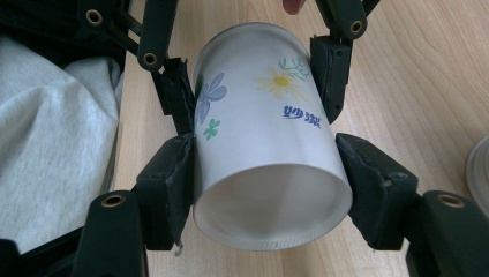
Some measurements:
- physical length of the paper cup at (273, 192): 8.8 centimeters
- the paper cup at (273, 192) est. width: 4.5 centimeters
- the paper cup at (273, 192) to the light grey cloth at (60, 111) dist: 18.2 centimeters
